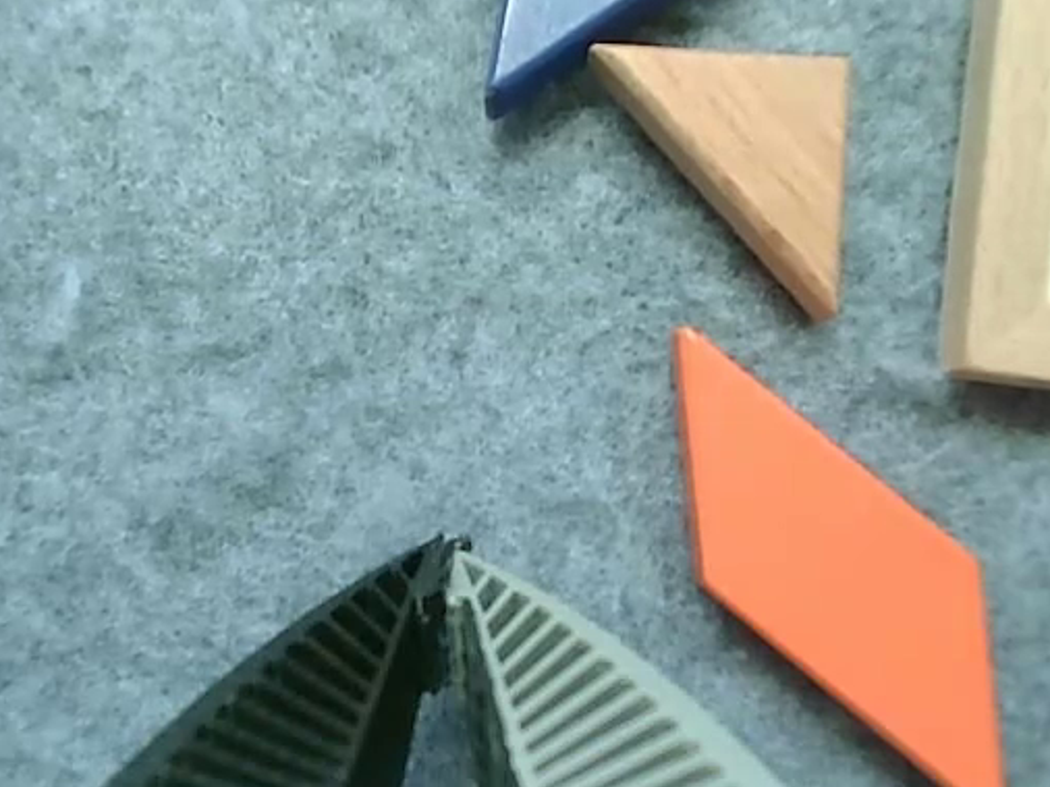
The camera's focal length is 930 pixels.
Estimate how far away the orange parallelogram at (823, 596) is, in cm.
11.8
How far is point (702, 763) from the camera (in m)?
0.086
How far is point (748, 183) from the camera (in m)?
0.123
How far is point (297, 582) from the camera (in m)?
0.133
